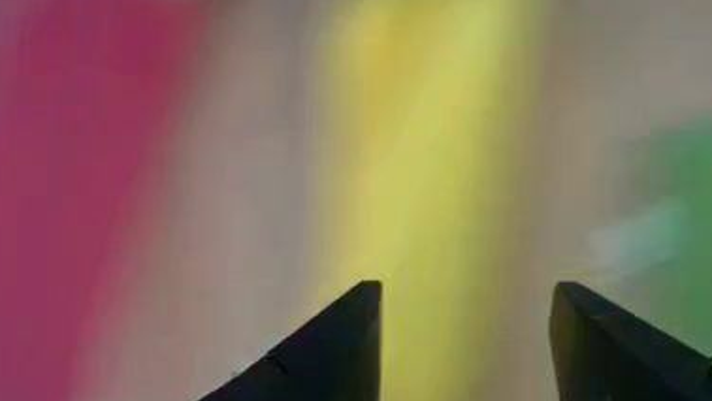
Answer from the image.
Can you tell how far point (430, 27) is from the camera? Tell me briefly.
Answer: Relative to the camera, point (430, 27) sits at a depth of 26.7 centimeters.
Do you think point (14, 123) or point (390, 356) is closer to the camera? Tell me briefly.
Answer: In the comparison between point (14, 123) and point (390, 356), the closer to the camera is point (390, 356).
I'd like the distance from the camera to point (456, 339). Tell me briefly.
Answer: The estimated depth of point (456, 339) from the camera is 22.5 centimeters.
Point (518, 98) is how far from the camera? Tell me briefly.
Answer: In camera coordinates, point (518, 98) has a depth of 23.8 centimeters.
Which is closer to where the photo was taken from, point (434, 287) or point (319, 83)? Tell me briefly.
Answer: Of the two, point (434, 287) and point (319, 83), the one nearest the camera is point (434, 287).
